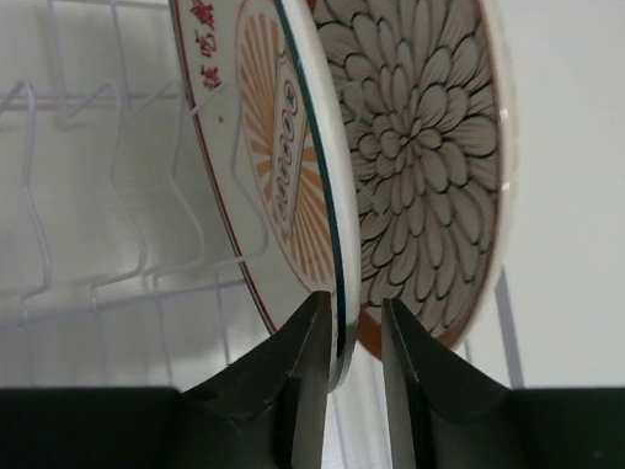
<question>Which of the scale plate at (x=426, y=136) and the white plate at (x=266, y=148) is closer to the fingertips of the robot arm?
a) the white plate b) the scale plate</question>
<answer>b) the scale plate</answer>
